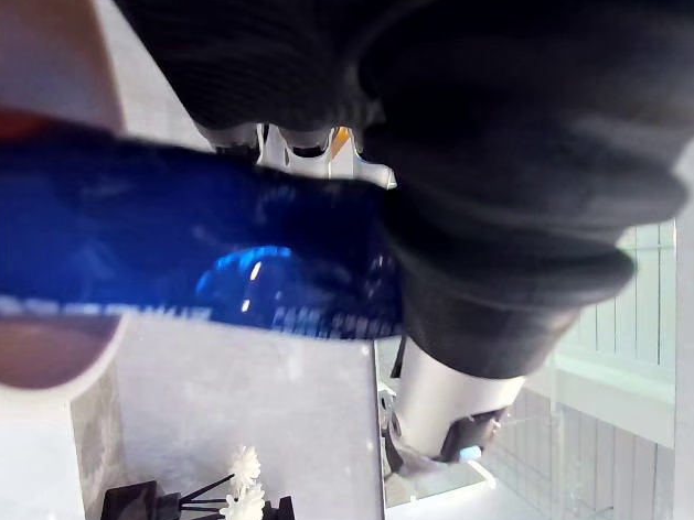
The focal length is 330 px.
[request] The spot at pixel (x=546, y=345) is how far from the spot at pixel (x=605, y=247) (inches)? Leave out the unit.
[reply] 1.1
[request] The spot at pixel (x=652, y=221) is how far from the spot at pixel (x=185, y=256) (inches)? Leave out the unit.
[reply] 4.6
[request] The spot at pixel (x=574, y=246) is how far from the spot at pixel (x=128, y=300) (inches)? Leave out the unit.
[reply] 4.7
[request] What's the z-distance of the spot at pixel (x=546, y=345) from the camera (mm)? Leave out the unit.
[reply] 78
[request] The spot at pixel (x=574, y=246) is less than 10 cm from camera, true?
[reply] Yes.
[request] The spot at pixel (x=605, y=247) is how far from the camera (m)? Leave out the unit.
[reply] 0.064
